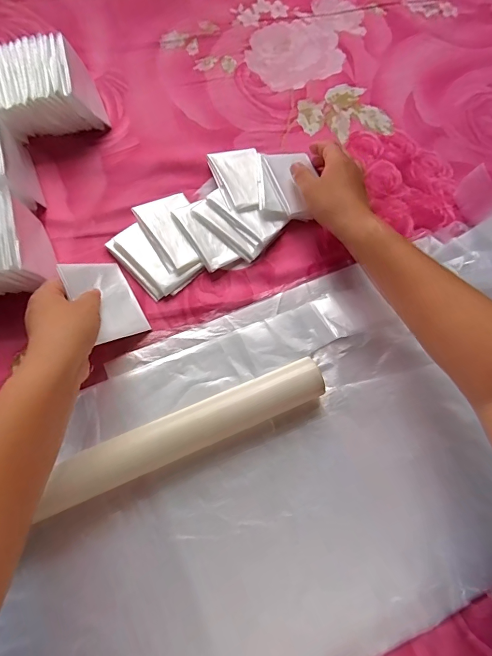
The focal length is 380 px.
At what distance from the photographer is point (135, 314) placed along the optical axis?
0.387 m

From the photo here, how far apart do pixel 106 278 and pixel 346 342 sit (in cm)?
25.8

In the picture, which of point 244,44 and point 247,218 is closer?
point 247,218

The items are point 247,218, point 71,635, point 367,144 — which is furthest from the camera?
point 367,144

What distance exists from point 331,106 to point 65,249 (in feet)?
1.244

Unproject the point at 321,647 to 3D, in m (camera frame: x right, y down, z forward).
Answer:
(0.064, 0.270, 0.321)

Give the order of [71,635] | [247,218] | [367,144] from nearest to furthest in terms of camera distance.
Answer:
1. [71,635]
2. [247,218]
3. [367,144]

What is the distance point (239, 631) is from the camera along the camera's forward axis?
32.1cm

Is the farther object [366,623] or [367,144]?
[367,144]

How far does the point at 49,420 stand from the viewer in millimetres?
260

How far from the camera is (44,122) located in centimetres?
42.8

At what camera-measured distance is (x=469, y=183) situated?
0.441 m

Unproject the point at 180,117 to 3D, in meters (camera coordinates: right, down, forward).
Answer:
(-0.082, -0.263, 0.474)

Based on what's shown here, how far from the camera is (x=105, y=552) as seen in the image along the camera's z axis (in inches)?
12.78

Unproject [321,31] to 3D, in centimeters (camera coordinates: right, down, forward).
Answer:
(10.5, -41.6, 53.3)

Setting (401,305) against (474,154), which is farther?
(474,154)

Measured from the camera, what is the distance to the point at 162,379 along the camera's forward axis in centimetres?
37.4

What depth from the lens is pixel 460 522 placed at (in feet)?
1.156

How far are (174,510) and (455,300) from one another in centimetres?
30.2

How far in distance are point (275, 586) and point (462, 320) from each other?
27.7 centimetres

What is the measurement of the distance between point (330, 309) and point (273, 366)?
0.086 m

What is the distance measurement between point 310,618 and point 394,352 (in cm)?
25.6

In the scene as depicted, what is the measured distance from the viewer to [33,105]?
16.03 inches
